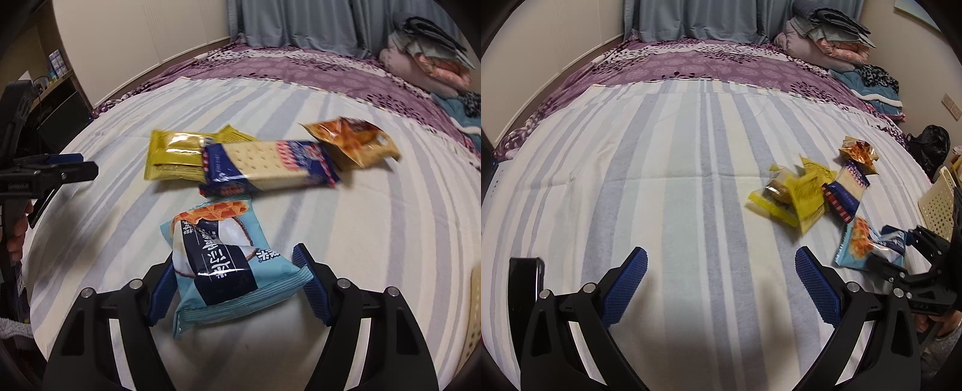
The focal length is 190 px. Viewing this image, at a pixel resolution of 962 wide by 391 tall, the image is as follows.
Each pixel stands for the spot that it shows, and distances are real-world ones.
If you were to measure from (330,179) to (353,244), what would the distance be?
2.39 inches

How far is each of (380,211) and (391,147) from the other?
75 mm

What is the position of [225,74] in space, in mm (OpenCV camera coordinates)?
(-63, -535, 667)

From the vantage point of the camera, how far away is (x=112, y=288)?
0.119 m

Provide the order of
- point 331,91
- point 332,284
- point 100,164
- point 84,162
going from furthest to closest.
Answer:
point 331,91
point 100,164
point 84,162
point 332,284

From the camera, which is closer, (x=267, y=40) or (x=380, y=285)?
(x=380, y=285)

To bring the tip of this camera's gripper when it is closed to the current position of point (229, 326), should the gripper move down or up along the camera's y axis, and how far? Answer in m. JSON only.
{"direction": "down", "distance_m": 0.046}

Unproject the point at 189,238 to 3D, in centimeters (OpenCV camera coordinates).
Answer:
(-2.9, 2.3, 10.0)

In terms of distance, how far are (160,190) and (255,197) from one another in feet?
0.336

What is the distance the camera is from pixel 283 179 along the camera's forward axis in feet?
0.486

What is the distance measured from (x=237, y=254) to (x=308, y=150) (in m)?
0.120

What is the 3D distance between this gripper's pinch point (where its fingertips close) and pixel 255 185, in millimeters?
52

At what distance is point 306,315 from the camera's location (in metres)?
0.097

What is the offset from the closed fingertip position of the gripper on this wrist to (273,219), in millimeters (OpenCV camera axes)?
(26, -19, 17)

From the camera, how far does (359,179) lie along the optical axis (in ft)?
0.513

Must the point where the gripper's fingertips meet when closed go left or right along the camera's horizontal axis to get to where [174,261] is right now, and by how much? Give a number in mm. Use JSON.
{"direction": "left", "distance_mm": 38}

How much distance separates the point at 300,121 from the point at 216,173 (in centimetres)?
16.2

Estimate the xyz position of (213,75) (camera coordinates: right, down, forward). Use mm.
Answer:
(-115, -540, 678)

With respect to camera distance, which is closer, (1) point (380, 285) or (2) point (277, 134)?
(1) point (380, 285)

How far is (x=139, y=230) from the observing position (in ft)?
0.515

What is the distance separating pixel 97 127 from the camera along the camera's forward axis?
39.4 centimetres

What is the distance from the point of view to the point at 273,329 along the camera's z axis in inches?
3.72

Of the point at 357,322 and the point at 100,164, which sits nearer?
the point at 357,322

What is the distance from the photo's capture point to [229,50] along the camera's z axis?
3.382 ft

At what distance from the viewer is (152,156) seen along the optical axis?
0.166 meters

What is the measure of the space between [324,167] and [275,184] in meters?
0.048

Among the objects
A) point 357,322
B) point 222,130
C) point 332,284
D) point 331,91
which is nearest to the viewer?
point 357,322
